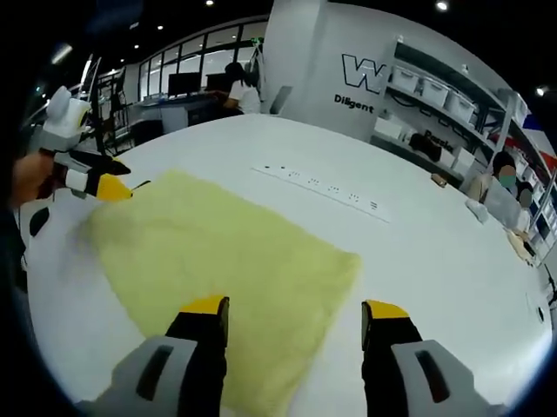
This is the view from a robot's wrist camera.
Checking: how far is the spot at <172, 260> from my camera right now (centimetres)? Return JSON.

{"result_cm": 16.8}

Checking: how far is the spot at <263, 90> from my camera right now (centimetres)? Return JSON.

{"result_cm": 199.5}

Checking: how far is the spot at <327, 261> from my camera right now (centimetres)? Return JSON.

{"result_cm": 20.4}

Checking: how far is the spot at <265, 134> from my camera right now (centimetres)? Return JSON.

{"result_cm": 58.6}

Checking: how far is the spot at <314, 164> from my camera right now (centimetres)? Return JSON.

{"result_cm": 42.6}

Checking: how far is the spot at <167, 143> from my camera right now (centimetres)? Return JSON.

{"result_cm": 45.0}

